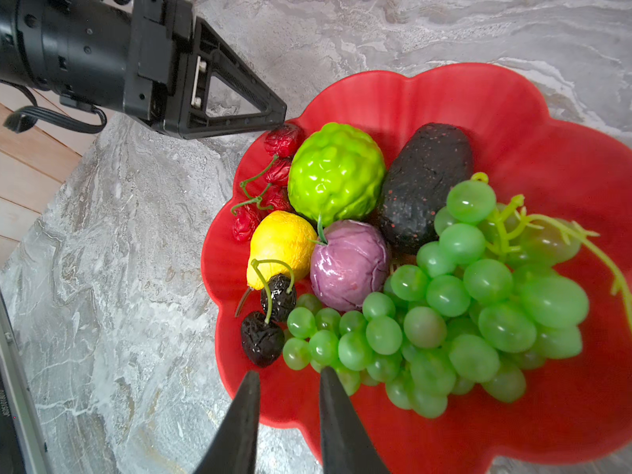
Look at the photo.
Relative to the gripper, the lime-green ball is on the right.
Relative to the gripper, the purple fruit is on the right.
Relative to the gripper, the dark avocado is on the right.
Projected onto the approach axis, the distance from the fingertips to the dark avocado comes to 8.7 centimeters.
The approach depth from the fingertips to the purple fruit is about 7.0 centimeters.
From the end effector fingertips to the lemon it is 10.2 centimeters.
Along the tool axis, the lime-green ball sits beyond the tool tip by 10.3 centimeters.
